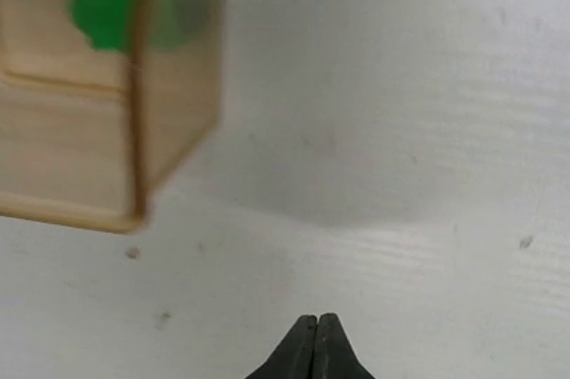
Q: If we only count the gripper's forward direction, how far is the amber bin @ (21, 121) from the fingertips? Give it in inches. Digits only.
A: 2.1
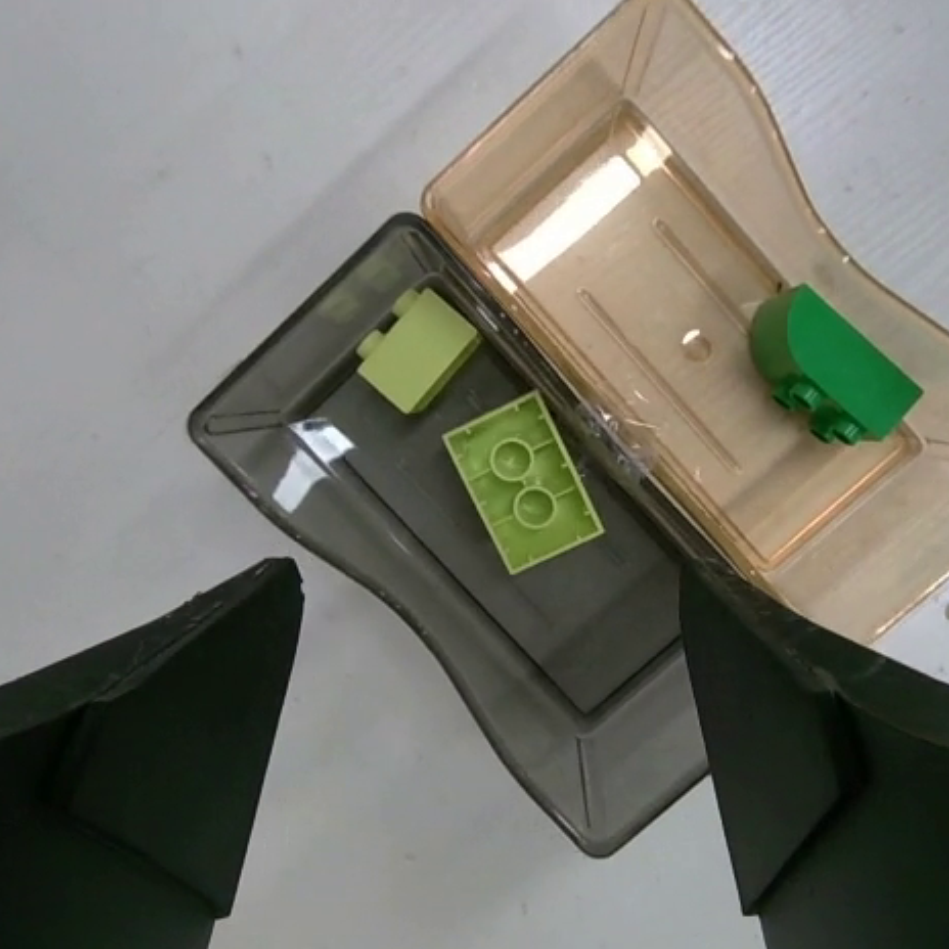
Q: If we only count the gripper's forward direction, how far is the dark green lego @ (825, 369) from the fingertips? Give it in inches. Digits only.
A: 3.4
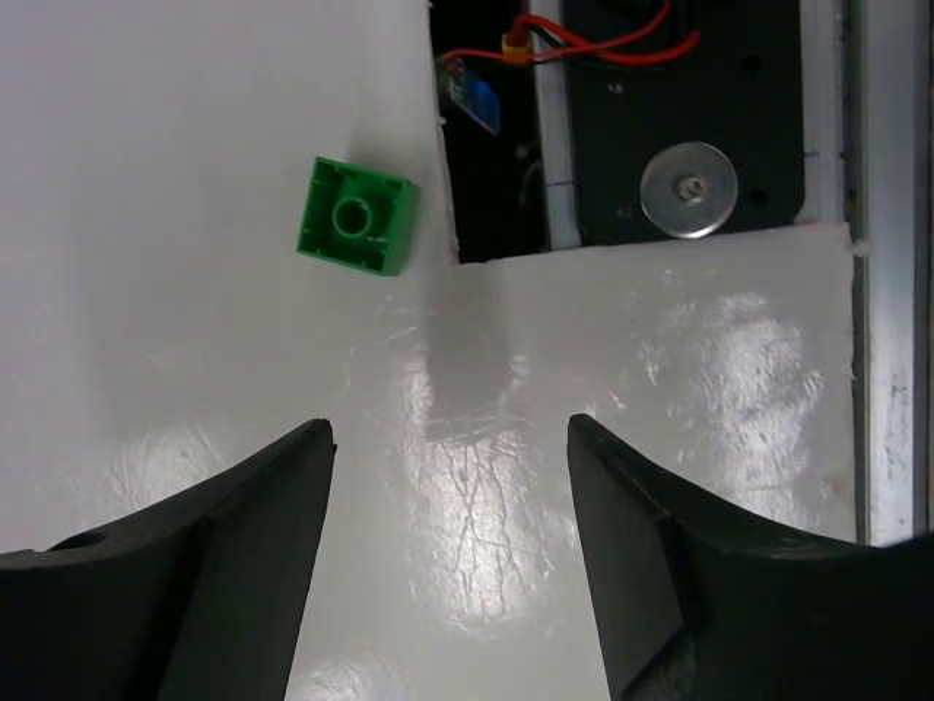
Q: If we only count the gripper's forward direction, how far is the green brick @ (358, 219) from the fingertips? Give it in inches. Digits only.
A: 3.2
